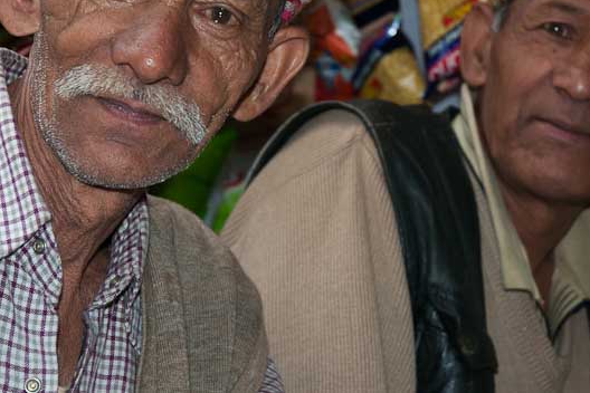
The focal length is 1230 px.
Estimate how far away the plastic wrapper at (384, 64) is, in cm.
327.5
